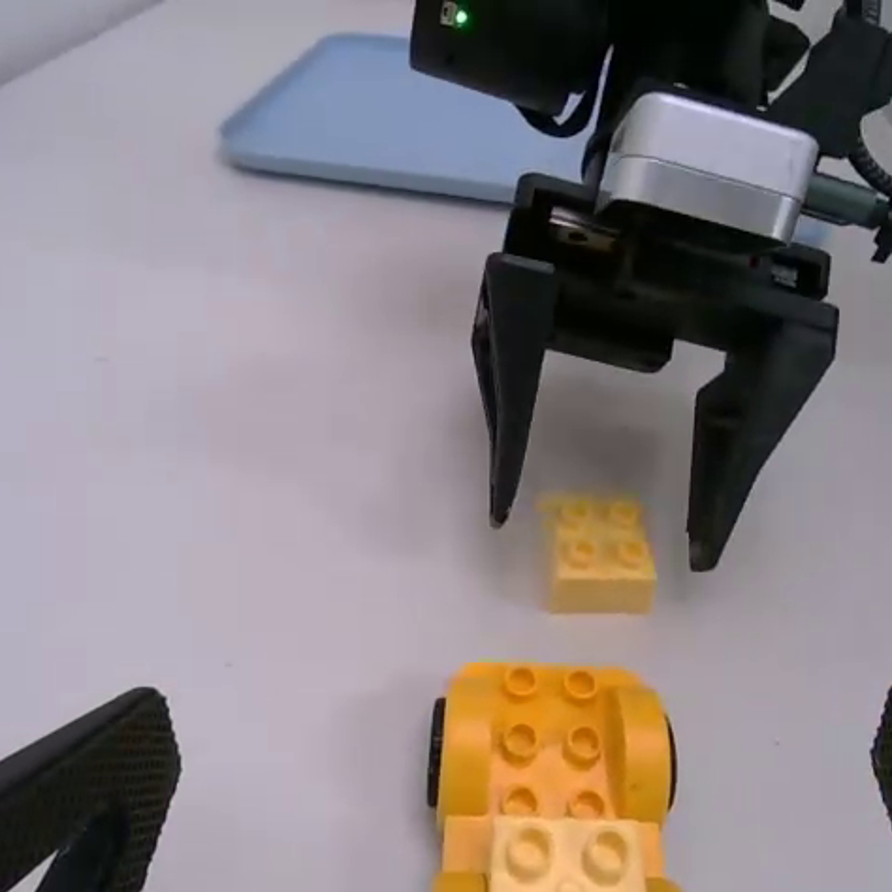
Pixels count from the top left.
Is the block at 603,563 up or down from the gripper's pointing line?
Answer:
You'd move down.
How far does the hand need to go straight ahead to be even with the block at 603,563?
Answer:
12.5 cm in the pointing direction.
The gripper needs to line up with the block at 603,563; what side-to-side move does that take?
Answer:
My estimate is 2.5 cm to the right.
